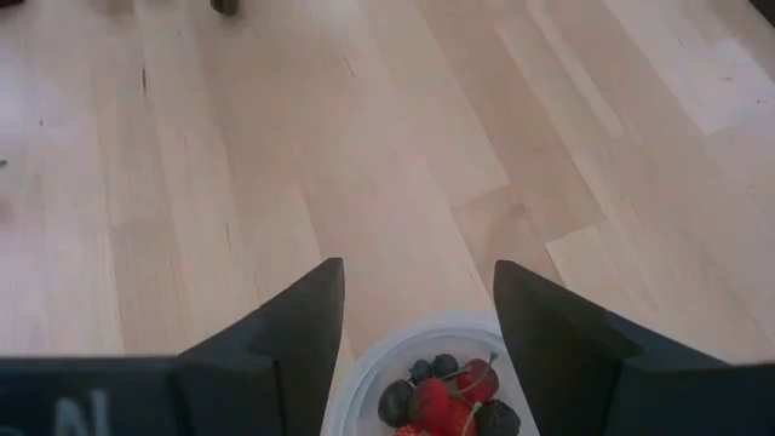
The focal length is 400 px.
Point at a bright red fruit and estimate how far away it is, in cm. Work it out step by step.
Pixel: (477, 382)
Edges: (463, 396), (491, 368)
Size in the image = sqrt((491 - 463)^2 + (396 - 368)^2) = 40 px
Real size ≈ 2.2 cm
Distance from the camera = focal length * real size / size in the image = 400 * 2.2 / 40 = 22.0 cm
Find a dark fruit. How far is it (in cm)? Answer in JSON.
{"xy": [394, 400], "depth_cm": 21.3}
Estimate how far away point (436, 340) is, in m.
0.239
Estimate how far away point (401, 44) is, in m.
0.318
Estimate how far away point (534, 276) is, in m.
0.089
